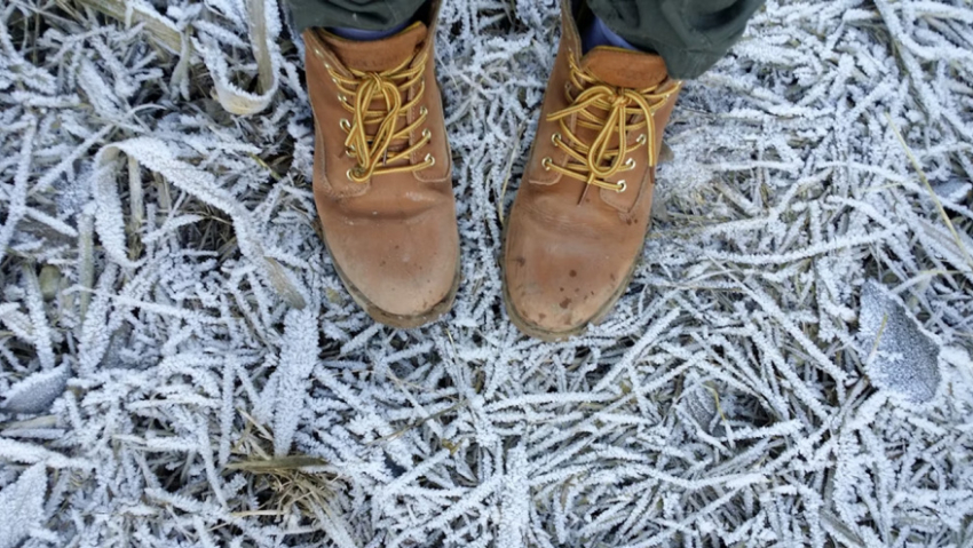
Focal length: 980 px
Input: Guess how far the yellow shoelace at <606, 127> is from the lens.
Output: The camera is 70.0 centimetres from the yellow shoelace at <606, 127>.
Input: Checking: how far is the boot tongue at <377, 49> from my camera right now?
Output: It's 63.5 centimetres away.
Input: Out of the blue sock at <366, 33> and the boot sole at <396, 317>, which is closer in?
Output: Should be the blue sock.
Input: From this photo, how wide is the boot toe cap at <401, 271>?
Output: It measures about 8.7 centimetres.
